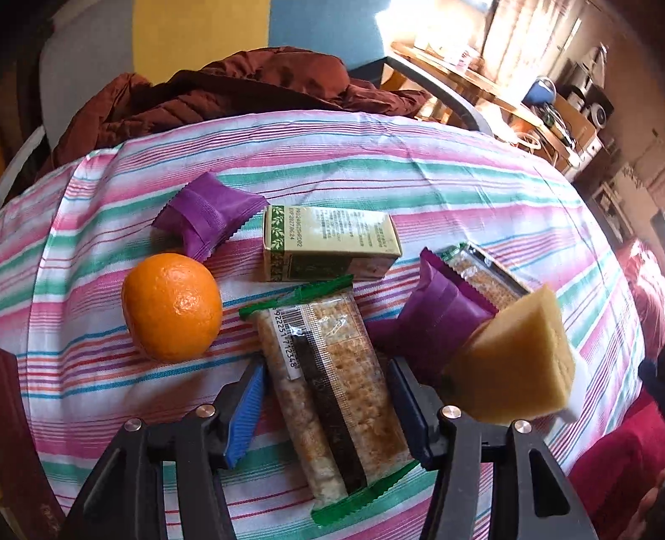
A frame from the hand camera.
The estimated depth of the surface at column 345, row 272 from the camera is 0.14m.
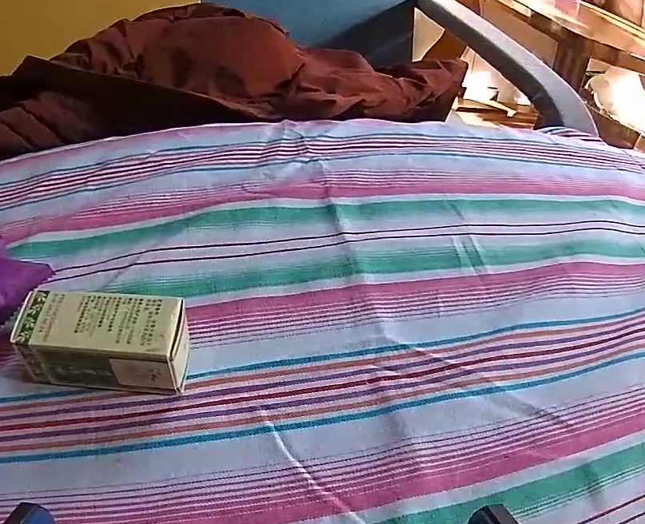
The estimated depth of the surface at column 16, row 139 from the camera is 0.38m.
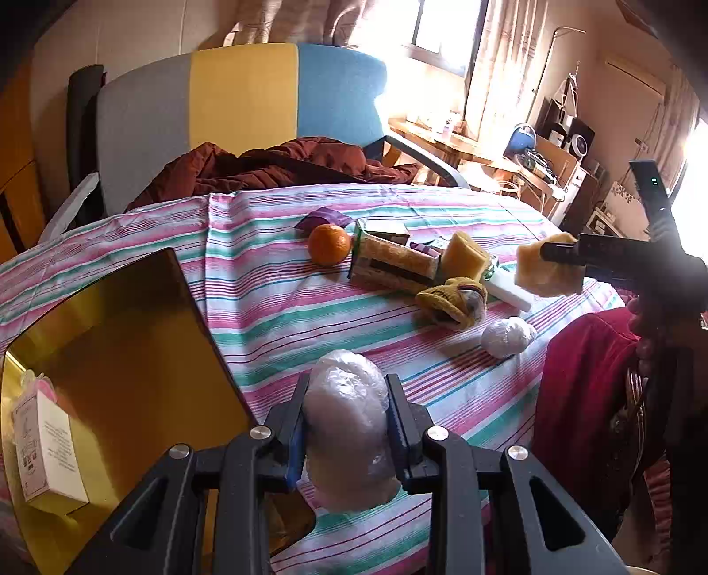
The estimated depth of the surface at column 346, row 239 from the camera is 0.30m.
